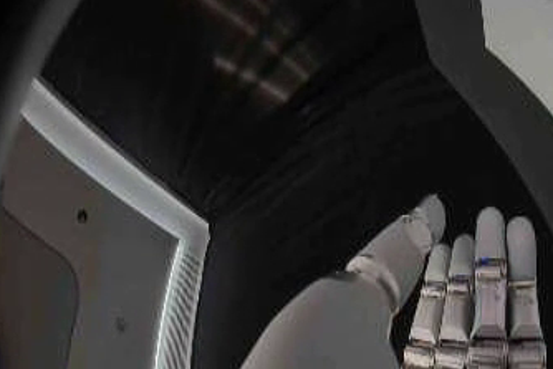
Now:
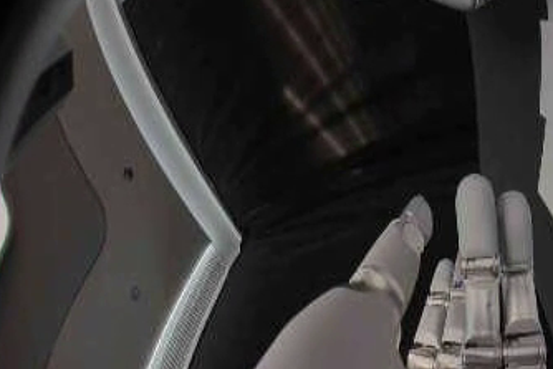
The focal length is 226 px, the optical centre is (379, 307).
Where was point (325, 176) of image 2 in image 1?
[274, 126]
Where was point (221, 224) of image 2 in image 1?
[184, 218]
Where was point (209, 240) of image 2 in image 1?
[177, 239]
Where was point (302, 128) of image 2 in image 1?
[239, 89]
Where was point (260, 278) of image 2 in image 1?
[235, 253]
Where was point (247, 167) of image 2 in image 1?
[195, 152]
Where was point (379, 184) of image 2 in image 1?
[332, 114]
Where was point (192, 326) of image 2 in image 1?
[184, 330]
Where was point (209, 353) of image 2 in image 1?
[205, 348]
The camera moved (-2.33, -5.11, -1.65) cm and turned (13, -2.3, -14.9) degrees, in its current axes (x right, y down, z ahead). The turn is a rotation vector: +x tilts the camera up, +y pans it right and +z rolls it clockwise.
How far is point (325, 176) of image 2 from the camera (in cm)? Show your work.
Same point in image 1: (274, 126)
Lens distortion: too large to triangulate
Estimated depth ≈ 130.9 cm
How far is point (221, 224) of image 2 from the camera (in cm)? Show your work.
Same point in image 1: (184, 218)
Lens distortion: too large to triangulate
Estimated depth ≈ 155.1 cm
